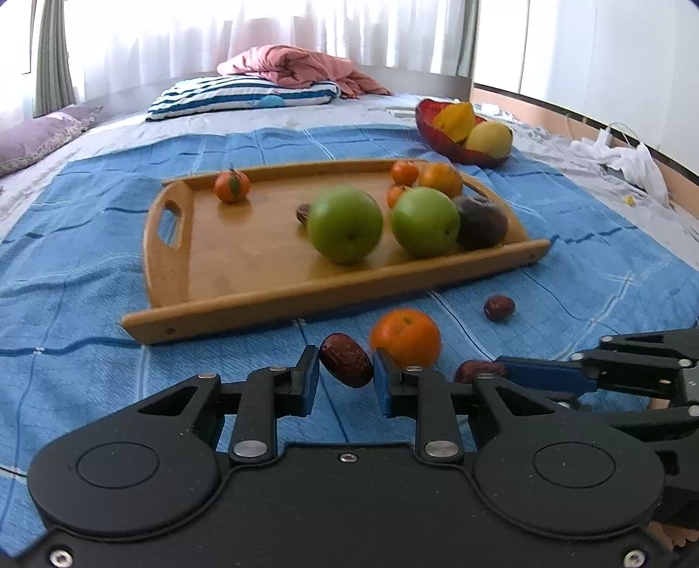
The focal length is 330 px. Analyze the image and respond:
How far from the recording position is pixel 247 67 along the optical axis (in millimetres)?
1016

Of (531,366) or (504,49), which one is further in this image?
(504,49)

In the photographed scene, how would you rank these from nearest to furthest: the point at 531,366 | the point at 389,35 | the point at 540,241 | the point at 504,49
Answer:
the point at 531,366 → the point at 540,241 → the point at 504,49 → the point at 389,35

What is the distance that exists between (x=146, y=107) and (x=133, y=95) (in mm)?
104

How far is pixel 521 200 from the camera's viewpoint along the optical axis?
0.405 metres

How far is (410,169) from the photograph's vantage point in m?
0.401

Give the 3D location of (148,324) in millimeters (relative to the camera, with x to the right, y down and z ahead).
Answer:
(-125, 31, 175)

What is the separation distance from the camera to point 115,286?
0.719ft

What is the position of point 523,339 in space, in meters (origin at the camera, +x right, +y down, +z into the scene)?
(0.128, 0.047, 0.211)

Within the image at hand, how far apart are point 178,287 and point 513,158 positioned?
0.680 metres

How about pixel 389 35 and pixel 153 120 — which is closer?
pixel 153 120

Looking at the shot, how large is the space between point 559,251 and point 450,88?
1821mm

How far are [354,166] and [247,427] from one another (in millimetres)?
413

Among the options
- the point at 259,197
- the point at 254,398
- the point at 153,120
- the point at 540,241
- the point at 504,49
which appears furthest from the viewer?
the point at 504,49

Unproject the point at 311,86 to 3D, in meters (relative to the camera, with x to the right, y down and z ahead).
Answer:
(-0.131, -0.674, 1.023)

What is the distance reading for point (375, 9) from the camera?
1.308 m

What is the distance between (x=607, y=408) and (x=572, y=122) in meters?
1.375

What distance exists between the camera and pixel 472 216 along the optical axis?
27.3 cm

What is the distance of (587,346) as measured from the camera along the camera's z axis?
0.200m

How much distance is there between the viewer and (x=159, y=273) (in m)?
0.208

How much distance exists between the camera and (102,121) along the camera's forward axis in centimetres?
111.3

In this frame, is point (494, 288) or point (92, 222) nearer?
point (494, 288)

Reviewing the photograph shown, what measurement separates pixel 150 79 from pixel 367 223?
5.365 ft
